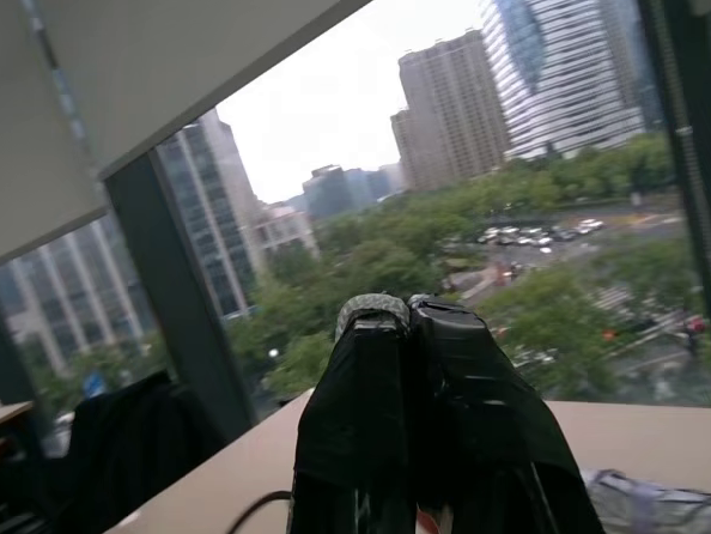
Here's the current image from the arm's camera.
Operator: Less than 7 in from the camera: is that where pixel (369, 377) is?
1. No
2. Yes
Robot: 2.
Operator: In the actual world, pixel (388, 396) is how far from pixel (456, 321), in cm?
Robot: 2.2 cm
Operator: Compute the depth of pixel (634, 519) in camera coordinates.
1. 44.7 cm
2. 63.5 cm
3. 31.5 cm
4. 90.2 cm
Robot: 3.
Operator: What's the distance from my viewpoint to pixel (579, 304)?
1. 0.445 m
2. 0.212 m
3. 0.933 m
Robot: 3.
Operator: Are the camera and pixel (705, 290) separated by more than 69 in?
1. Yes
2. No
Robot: 2.
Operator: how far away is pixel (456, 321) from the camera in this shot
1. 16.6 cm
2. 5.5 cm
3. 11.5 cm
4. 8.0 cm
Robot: 4.
